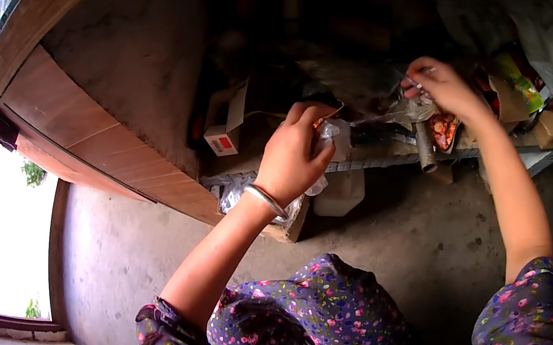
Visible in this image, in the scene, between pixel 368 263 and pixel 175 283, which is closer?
pixel 175 283

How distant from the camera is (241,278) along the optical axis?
0.786 m

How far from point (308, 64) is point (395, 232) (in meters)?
0.639

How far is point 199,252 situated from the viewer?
0.280 m

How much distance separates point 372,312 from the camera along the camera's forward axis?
0.359 metres

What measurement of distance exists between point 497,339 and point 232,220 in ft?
1.166

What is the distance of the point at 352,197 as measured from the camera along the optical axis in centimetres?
59.4

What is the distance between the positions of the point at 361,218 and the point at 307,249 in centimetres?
21.6

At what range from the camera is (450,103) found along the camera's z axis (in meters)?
0.246

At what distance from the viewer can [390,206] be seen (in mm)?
777

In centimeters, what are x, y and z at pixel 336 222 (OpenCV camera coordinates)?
(20.4, 17.1, 79.3)

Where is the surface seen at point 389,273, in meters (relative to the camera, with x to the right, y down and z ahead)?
(0.372, 0.340, 0.687)

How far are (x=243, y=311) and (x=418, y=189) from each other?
71.7cm

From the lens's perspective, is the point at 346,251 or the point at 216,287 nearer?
the point at 216,287

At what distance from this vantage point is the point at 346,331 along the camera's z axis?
13.89 inches

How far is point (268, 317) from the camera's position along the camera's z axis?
0.463 m

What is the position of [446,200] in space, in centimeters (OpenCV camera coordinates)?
(63.0, 10.1, 73.1)

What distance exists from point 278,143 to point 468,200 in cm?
85.5

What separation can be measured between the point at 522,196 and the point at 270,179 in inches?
13.39

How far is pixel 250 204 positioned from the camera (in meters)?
0.277
